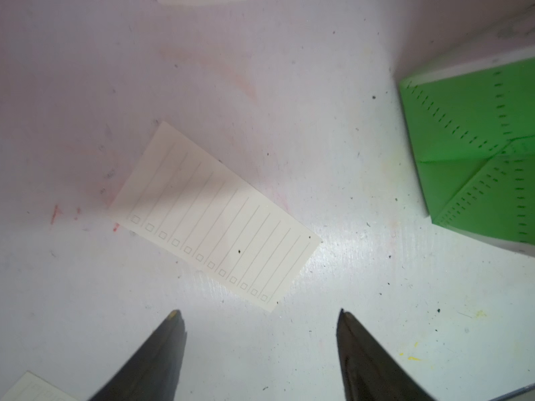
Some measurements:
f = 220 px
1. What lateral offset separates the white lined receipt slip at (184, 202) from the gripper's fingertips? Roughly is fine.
5 centimeters to the left.
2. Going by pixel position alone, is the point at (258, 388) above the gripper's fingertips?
No.
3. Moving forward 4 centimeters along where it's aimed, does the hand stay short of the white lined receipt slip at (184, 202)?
Yes.
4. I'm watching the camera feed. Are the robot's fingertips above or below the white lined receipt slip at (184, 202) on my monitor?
Below.
